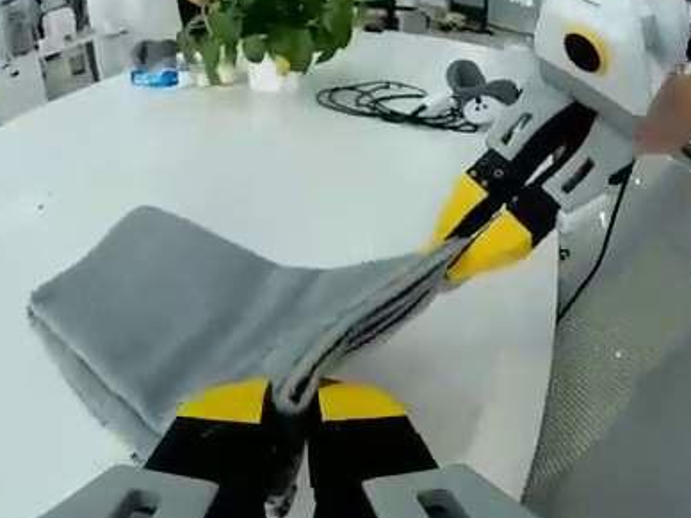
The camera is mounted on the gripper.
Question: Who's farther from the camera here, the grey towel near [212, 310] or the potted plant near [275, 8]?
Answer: potted plant

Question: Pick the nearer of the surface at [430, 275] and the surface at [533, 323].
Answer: surface at [430, 275]

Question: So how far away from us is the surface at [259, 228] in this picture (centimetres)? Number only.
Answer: 38.2

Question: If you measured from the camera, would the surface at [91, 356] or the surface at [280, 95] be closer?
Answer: surface at [91, 356]

